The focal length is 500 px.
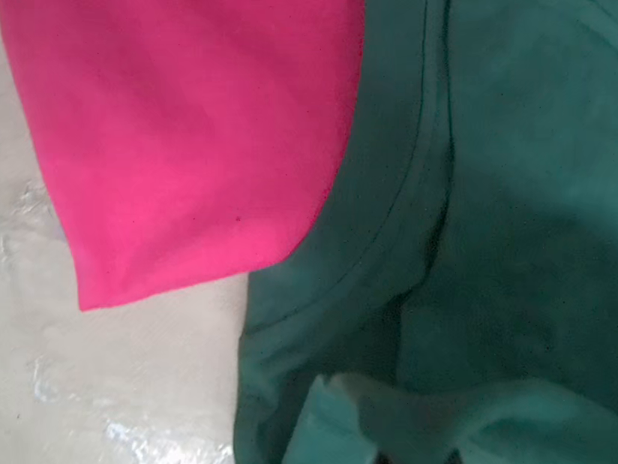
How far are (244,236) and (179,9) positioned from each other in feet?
0.251

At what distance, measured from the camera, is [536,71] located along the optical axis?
0.180 meters

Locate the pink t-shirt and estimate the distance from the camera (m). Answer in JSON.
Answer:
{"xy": [160, 32], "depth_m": 0.179}

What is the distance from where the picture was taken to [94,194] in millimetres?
187

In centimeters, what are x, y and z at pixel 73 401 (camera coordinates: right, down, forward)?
(-9.2, 6.2, 24.5)

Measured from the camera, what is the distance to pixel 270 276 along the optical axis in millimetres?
202

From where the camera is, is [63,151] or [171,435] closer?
[63,151]

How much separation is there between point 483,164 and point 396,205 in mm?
39

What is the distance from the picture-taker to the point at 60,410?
0.806 feet

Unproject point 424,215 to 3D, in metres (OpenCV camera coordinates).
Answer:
(0.046, -0.007, 0.196)

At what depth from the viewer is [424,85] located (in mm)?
180

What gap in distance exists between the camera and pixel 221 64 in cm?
18.0

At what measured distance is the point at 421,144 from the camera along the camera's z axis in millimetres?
185

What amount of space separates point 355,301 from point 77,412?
4.91 inches

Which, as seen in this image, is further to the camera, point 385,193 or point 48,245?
point 48,245

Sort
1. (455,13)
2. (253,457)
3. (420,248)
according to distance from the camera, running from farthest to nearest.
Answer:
(253,457)
(420,248)
(455,13)

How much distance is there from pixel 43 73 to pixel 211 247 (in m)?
0.073

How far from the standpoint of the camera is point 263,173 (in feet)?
0.604
